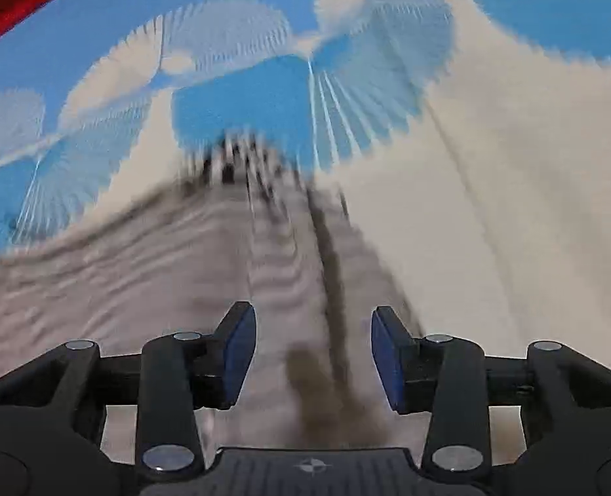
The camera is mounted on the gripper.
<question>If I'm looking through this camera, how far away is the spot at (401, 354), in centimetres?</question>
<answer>about 9.7 centimeters</answer>
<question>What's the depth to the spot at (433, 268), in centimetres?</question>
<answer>about 26.2 centimeters</answer>
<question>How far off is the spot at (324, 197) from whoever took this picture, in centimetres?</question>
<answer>about 31.0 centimeters</answer>
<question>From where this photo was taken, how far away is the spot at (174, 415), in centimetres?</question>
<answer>about 7.0 centimeters</answer>
